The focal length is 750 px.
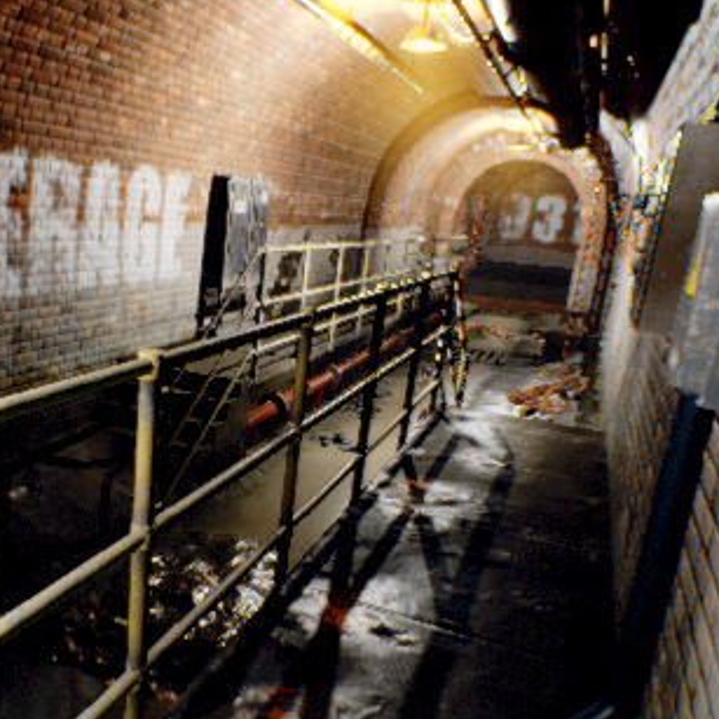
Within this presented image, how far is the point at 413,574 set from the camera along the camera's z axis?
3.63m

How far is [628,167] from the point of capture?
9.82 meters

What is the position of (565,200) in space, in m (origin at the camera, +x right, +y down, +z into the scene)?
(8.38, -6.61, 34.76)

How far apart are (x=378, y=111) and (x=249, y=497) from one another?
26.3 ft

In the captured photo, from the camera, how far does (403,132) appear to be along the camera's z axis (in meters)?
14.9

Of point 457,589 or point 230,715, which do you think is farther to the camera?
point 457,589

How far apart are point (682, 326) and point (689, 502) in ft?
2.44

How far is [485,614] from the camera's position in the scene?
3.36m

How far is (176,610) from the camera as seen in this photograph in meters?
4.59

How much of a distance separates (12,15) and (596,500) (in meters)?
5.05

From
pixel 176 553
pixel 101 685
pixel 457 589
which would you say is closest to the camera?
pixel 457 589

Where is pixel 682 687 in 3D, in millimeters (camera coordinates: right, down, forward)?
(752, 791, 1895)

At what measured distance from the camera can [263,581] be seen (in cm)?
521

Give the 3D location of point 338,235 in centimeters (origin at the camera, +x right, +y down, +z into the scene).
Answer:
(-48, -218, 1382)

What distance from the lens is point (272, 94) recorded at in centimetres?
919

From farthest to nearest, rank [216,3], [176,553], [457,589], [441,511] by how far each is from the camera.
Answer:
[216,3]
[176,553]
[441,511]
[457,589]

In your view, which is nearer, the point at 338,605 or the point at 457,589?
the point at 338,605

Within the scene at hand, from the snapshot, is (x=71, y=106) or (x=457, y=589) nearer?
(x=457, y=589)

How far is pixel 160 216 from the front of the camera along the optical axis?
25.6ft

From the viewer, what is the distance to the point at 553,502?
4.92 meters

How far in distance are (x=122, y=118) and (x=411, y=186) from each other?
479 inches

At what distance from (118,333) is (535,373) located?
27.2 feet

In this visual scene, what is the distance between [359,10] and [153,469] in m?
7.78
